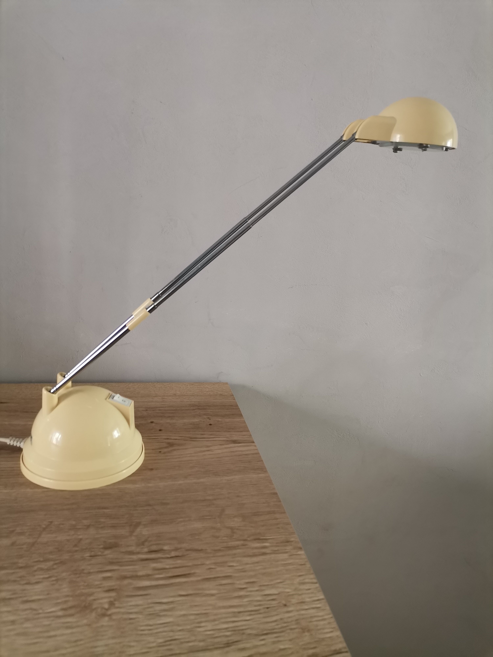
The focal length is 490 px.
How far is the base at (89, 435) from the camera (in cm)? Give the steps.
Edges: (22, 446), (143, 446)
Physical size ≈ 12.5 cm
Size in pixels = 143 - 22 = 121 px
Distance = focal length · physical size / size in pixels = 490 · 12.5 / 121 = 50.6 cm
